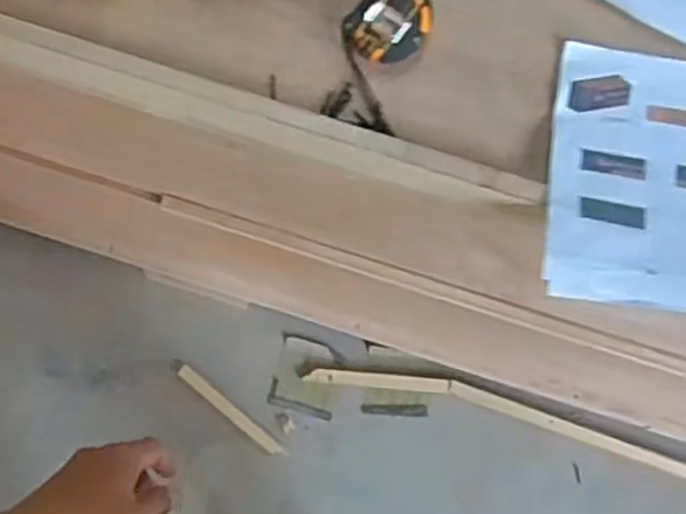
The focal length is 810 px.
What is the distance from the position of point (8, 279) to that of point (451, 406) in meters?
0.801

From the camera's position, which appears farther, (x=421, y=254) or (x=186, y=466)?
(x=186, y=466)

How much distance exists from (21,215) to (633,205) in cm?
110.9

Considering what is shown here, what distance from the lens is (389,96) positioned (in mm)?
662

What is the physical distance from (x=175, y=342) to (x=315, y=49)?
2.708ft

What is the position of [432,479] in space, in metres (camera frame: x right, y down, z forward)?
(0.150, 0.375, 1.358)

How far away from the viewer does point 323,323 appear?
141.0 centimetres

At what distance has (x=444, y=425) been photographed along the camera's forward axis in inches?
54.31

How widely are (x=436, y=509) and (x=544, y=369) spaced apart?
0.968 ft

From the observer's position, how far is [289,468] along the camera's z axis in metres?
1.368

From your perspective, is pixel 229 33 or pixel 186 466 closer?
pixel 229 33

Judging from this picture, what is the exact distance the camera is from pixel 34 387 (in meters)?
1.368

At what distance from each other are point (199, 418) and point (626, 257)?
36.44 inches

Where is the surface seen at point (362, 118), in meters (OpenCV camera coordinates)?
(0.016, -0.115, 0.665)

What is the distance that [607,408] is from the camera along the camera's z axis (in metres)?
1.347

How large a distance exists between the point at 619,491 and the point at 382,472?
0.413 m

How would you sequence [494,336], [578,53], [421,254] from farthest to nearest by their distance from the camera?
[494,336]
[421,254]
[578,53]

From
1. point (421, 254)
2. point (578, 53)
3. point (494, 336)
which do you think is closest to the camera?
point (578, 53)

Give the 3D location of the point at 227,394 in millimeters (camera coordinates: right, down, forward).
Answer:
(-198, 237, 1384)

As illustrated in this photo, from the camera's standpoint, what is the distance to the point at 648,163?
65.5cm

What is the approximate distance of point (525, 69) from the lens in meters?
0.668

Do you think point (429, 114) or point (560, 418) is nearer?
point (429, 114)

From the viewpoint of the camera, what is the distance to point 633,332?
1095 mm
